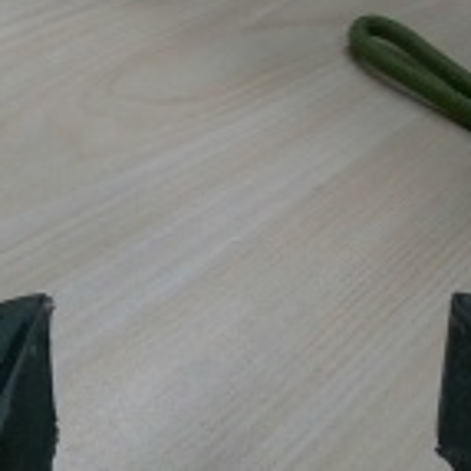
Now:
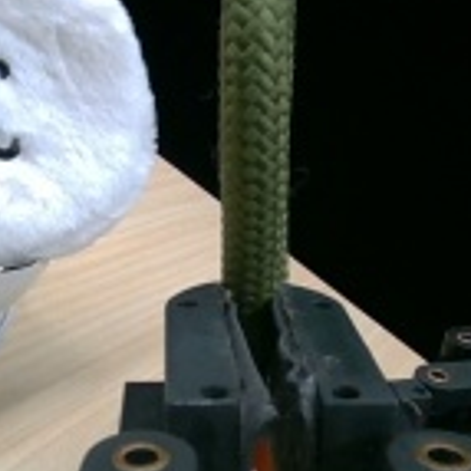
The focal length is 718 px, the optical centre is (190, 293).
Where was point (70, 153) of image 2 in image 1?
out of view
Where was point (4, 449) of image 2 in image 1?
out of view
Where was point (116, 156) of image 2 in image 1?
out of view
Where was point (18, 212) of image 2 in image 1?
out of view
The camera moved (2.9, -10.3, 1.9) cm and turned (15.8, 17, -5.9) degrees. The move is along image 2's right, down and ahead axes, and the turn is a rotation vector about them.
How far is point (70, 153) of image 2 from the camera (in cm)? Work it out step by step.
Same point in image 1: out of view, so can't triangulate
Estimated depth ≈ 27.6 cm
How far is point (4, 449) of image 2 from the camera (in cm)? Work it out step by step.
Same point in image 1: out of view, so can't triangulate
Estimated depth ≈ 29.1 cm
